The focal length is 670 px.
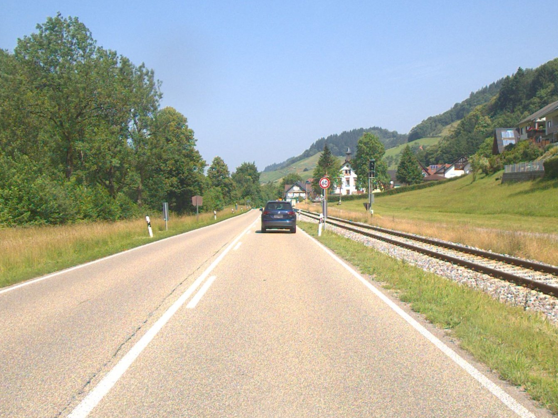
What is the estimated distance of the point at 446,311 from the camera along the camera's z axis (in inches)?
381

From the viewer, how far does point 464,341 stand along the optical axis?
24.8 feet

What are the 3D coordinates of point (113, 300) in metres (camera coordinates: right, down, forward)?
(-2.67, 1.41, 10.89)

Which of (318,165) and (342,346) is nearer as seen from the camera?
(342,346)

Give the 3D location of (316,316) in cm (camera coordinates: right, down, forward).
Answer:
(53, 144, 939)

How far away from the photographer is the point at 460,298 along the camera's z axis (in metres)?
10.6

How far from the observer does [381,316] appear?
9460mm

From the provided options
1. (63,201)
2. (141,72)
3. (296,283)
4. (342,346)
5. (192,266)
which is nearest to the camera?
(342,346)

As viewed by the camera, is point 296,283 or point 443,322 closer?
point 443,322

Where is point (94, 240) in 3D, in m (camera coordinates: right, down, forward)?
(-6.46, 1.05, 23.61)

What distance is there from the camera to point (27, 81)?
55061 mm

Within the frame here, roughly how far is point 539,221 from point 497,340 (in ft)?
128

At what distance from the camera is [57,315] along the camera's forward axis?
947cm

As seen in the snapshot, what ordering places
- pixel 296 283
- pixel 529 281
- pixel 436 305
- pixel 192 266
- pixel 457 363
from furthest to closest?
pixel 192 266 → pixel 529 281 → pixel 296 283 → pixel 436 305 → pixel 457 363

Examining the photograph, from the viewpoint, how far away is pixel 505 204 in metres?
63.1

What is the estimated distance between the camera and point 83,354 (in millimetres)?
6996

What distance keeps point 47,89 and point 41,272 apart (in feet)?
142

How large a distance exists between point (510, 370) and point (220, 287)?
7256 mm

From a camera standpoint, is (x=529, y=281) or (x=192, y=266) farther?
(x=192, y=266)

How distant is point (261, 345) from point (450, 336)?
2256mm

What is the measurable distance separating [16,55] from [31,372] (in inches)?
2066

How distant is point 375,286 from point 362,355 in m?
6.00

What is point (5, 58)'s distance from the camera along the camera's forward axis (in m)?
54.3
